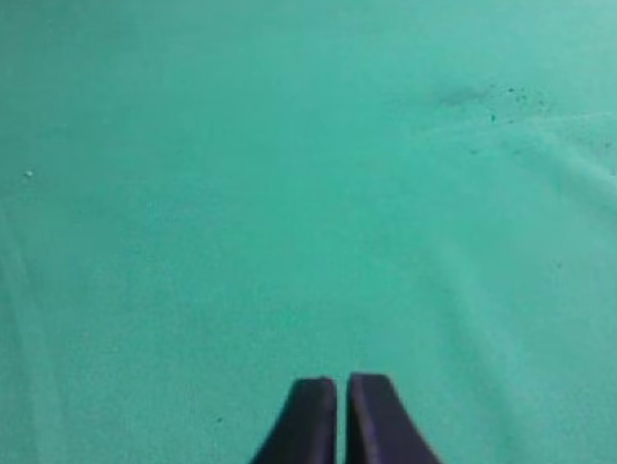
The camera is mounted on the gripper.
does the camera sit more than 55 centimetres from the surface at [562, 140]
nope

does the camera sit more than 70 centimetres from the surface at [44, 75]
nope

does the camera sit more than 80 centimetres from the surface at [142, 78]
nope

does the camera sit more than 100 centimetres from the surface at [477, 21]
nope

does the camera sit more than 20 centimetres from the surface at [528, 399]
yep

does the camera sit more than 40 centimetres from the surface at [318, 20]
yep

